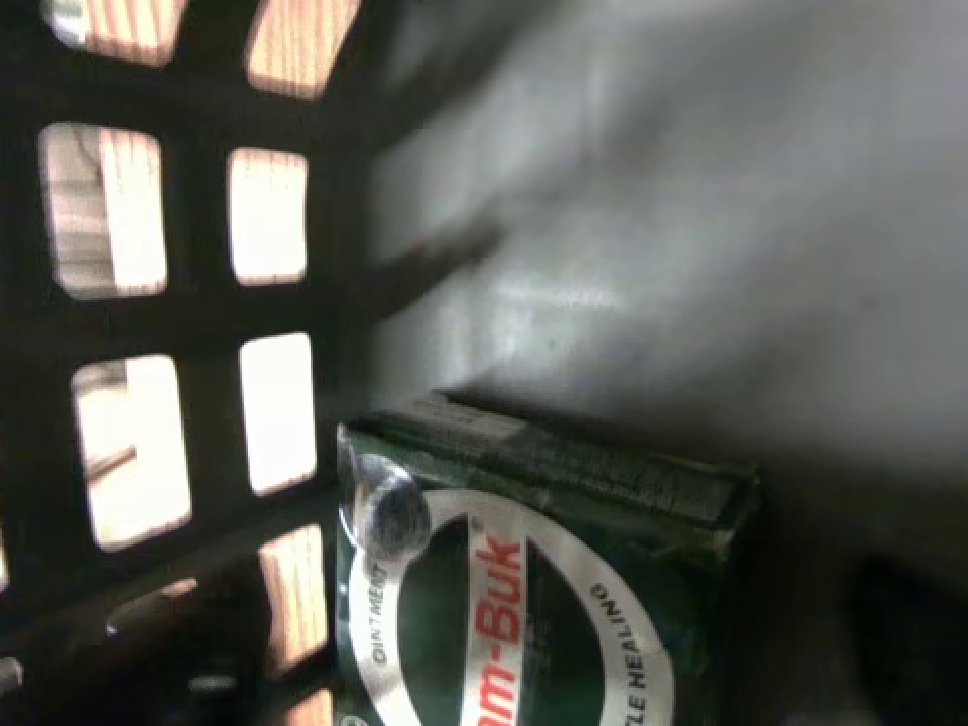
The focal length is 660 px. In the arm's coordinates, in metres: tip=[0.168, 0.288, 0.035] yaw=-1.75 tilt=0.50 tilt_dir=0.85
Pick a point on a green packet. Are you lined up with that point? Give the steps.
Green packet: at (541, 622)
Going straight down, the gripper lands at: (550, 595)
Offset right in the picture ≈ 0.000 m
Offset up in the picture ≈ -0.003 m
Picture right, in the arm's axes = (cos(yaw), sin(yaw)) = (cos(-1.75), sin(-1.75)) = (-0.178, -0.984)
Picture up, in the arm's axes = (-sin(yaw), cos(yaw)) = (0.984, -0.178)
Move = offset right × picture right + offset up × picture up = 0.000 × (-0.178, -0.984) + (-0.003) × (0.984, -0.178) = (-0.003, 0.001) m
Target = tip + move = (0.168, 0.288) + (-0.003, 0.001) = (0.165, 0.289) m
Distance to move = √((-0.003)² + 0.001²) = 0.003 m
Lined up (within 0.02 m)? 0.003 < 0.02, so yes
